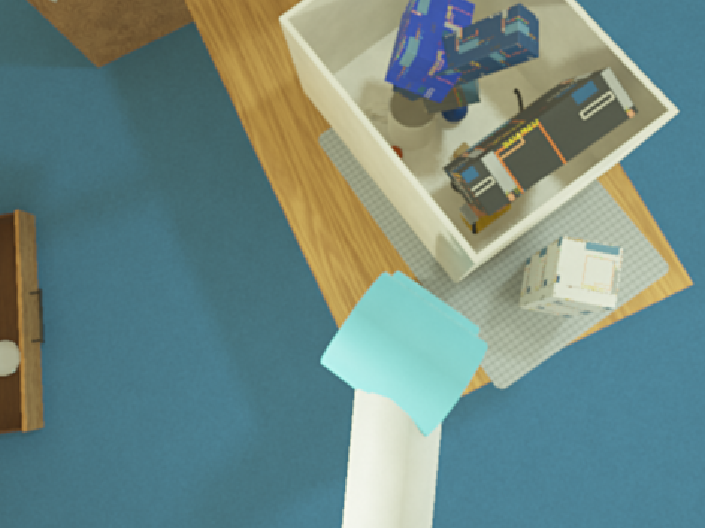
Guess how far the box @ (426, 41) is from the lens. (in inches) about 27.8 in
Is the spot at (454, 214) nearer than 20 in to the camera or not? no
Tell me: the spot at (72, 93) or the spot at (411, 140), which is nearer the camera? the spot at (411, 140)
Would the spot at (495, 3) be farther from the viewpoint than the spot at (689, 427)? no
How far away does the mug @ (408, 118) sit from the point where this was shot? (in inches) about 36.7 in
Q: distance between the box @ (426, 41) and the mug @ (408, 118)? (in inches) about 9.1 in
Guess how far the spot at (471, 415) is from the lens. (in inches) about 62.3 in
